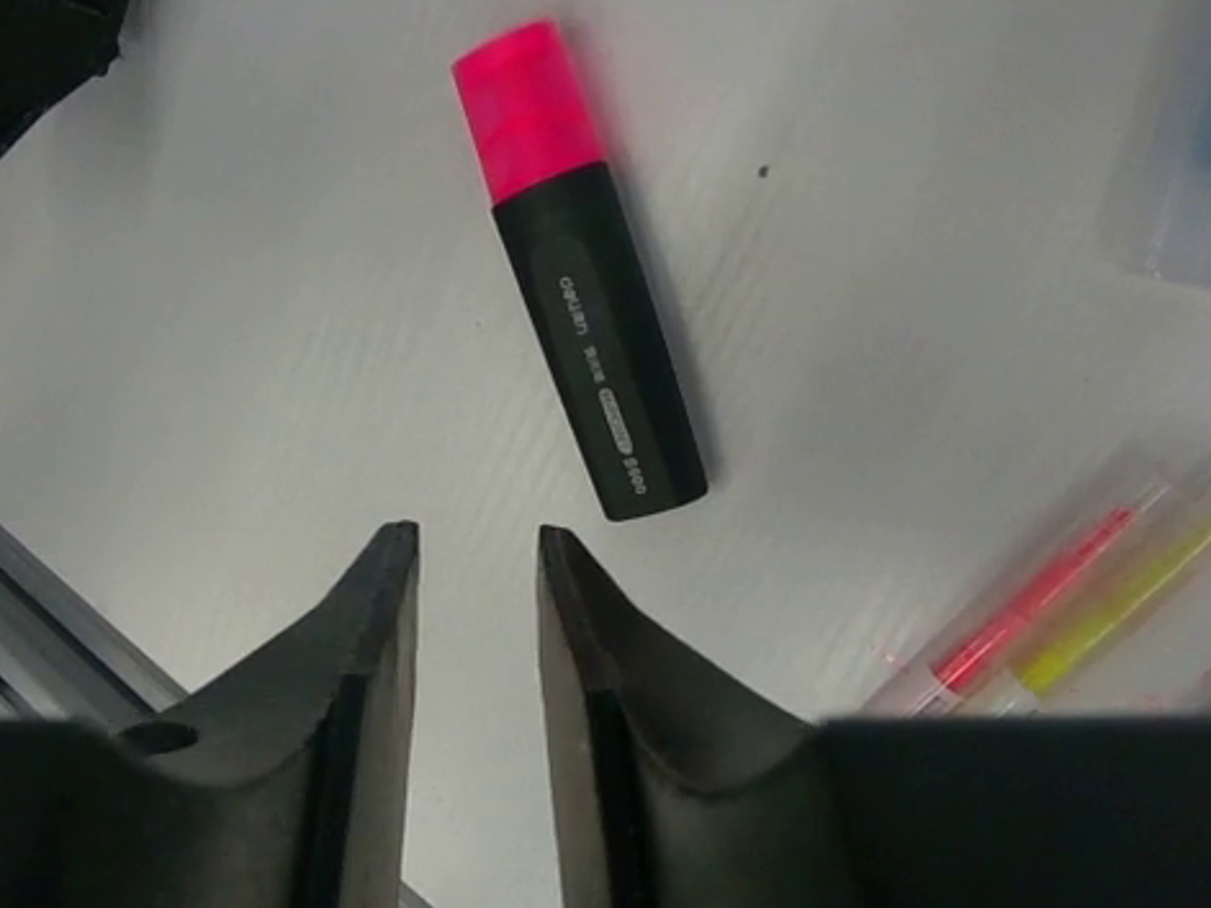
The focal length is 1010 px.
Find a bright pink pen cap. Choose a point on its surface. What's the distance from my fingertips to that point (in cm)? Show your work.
Where the fingertips would meet: at (476, 546), depth ≈ 14.9 cm
Bright pink pen cap: at (515, 81), depth ≈ 20.8 cm
Ahead = object depth − fingertip depth = 20.8 − 14.9 = 5.9 cm
Right of the fingertips ≈ 0.7 cm
Down from the fingertips ≈ -8.8 cm
Straight-line distance = √(ahead² + right² + down²) = √(5.9² + 0.7² + (-8.8)²) = 10.6 cm
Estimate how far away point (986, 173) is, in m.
0.181
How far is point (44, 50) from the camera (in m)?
0.243
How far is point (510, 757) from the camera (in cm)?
25.1
